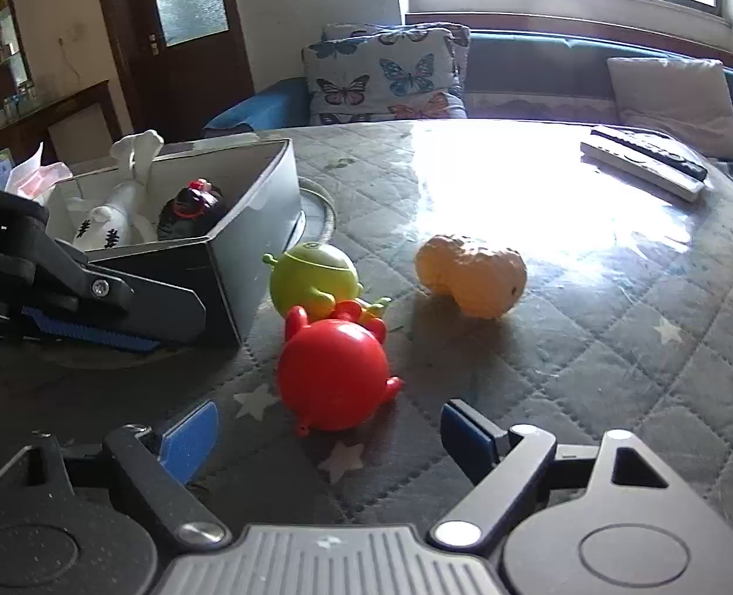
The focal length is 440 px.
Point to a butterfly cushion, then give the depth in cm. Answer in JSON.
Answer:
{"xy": [380, 74], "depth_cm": 149.7}

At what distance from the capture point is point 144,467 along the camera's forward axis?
0.227 ft

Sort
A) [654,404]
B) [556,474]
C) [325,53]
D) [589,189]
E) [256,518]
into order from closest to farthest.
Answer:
[556,474] → [256,518] → [654,404] → [589,189] → [325,53]

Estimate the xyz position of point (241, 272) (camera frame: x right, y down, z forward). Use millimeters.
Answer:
(-72, -15, 245)

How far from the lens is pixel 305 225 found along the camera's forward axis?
366 mm

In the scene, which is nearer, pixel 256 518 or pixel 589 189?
pixel 256 518

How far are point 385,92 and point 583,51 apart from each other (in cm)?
90.2

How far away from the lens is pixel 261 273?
277 millimetres

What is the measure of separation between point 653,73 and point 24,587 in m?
2.022

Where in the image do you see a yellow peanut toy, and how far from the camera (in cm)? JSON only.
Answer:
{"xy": [472, 275], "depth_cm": 22.9}

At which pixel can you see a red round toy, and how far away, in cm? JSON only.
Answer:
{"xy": [331, 375], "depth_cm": 17.5}

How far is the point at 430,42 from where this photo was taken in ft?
4.687

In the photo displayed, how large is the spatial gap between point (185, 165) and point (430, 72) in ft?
4.500

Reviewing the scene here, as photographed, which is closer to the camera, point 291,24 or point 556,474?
point 556,474

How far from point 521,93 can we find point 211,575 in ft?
6.377

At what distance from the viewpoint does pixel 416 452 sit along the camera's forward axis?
185 millimetres

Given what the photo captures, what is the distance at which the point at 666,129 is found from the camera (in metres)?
1.353

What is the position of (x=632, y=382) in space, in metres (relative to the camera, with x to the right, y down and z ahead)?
(0.141, 0.044, 0.197)

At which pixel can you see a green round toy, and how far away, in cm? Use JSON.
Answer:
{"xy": [313, 278], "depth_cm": 22.4}

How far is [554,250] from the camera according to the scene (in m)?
0.299

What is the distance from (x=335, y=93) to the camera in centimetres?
156.2
